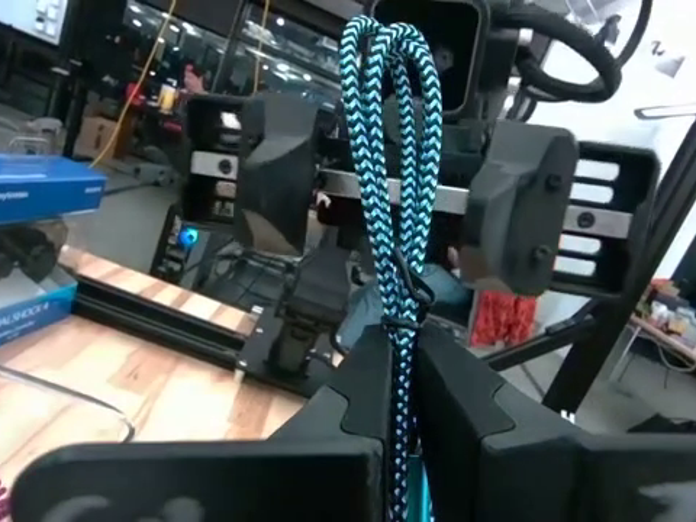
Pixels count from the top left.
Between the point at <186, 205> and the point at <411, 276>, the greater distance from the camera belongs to the point at <186, 205>.
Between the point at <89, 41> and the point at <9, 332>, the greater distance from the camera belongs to the point at <89, 41>.
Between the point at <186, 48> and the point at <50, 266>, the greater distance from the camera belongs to the point at <186, 48>.
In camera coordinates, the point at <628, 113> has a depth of 3.865 meters.
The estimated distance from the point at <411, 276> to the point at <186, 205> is 0.135 meters.
